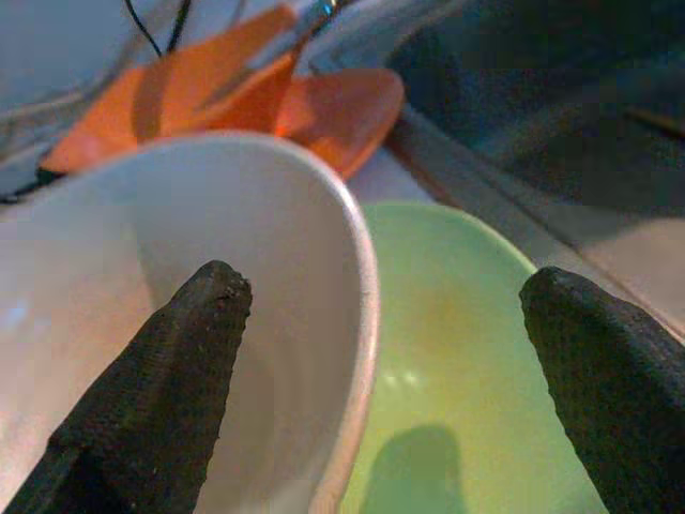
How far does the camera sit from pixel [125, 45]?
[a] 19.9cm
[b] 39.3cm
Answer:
[b] 39.3cm
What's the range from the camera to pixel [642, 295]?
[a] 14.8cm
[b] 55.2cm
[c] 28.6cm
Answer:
[a] 14.8cm
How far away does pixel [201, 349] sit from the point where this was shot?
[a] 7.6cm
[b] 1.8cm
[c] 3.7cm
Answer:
[a] 7.6cm
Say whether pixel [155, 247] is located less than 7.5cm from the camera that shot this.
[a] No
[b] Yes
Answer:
[a] No
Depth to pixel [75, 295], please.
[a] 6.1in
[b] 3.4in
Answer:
[a] 6.1in
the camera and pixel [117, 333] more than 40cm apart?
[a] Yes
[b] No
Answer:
[b] No
